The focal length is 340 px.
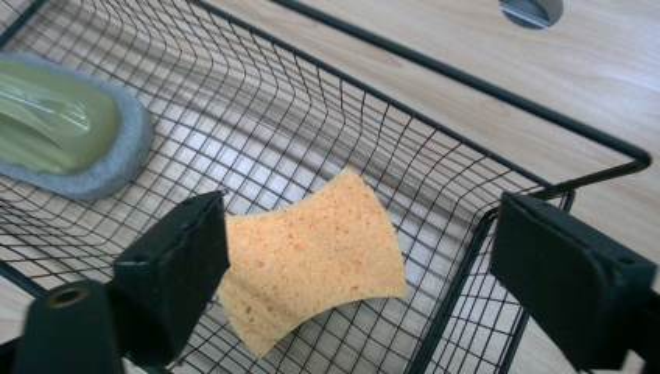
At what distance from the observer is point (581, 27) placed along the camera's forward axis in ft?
0.850

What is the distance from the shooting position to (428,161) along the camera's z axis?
229mm

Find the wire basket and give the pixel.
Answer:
(469, 80)

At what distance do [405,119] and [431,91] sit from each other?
3.1 centimetres

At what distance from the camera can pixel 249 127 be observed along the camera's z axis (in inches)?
9.32

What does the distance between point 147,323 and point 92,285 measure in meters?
0.012

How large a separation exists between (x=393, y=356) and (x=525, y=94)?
0.661ft

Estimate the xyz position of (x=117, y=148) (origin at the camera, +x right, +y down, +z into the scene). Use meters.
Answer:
(-0.129, -0.023, 0.205)

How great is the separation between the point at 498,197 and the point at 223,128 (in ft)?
0.631

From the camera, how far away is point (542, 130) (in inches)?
9.28

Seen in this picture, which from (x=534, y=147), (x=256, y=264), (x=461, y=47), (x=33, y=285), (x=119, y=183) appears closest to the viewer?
(x=33, y=285)

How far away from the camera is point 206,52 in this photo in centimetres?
25.3

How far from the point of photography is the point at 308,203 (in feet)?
0.630

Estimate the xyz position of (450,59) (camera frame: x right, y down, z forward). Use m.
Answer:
(0.090, -0.094, 0.251)

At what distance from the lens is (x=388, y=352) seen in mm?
197

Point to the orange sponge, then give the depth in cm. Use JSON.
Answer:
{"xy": [316, 254], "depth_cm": 18.4}

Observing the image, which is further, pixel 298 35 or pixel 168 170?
pixel 298 35

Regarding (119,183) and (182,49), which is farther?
(182,49)

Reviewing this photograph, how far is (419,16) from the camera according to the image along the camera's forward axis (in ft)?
0.859
